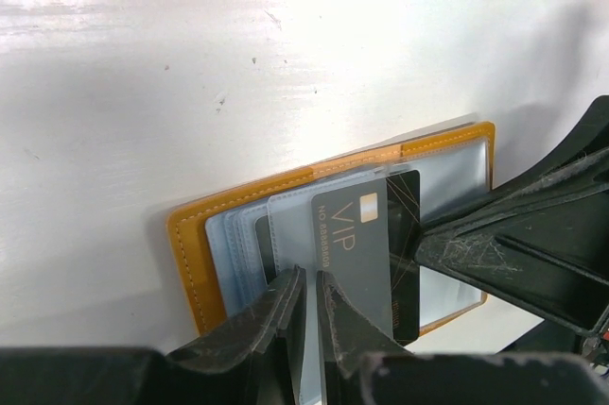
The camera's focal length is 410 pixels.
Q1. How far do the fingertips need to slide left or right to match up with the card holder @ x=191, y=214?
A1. left by 37 millimeters

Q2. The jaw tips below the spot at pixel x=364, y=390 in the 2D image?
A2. no

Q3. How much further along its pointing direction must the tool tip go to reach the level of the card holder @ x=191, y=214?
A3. 6 millimeters

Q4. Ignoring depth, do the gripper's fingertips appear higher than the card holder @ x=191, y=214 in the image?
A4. no

